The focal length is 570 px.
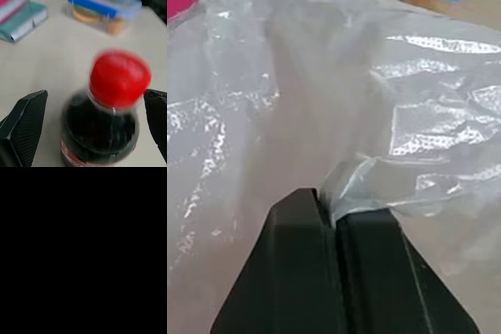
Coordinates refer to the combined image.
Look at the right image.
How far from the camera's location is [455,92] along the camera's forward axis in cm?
10.6

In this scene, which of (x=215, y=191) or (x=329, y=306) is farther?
(x=215, y=191)

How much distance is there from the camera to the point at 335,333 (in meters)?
0.061

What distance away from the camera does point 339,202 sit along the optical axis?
0.084m

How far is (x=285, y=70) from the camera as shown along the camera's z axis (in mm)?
118

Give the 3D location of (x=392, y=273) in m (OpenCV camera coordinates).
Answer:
(0.007, 0.013, 0.070)

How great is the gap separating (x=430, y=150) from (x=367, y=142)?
0.036 feet

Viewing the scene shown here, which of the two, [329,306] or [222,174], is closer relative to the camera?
[329,306]

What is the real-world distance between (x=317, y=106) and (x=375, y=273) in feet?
0.156

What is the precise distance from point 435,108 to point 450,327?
0.048m

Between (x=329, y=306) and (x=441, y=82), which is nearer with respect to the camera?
(x=329, y=306)

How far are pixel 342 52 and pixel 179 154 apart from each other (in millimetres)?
39

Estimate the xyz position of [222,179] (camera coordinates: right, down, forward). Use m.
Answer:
(-0.023, 0.003, 0.114)

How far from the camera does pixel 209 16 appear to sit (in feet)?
0.406

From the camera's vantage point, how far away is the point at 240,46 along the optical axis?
122mm

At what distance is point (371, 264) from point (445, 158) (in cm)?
3.6

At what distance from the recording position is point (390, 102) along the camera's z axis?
0.101 m

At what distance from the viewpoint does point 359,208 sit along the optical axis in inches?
3.29

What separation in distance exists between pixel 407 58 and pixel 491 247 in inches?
1.61

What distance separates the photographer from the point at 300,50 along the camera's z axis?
0.379 feet

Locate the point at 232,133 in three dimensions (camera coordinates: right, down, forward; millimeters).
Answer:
(-21, -7, 117)
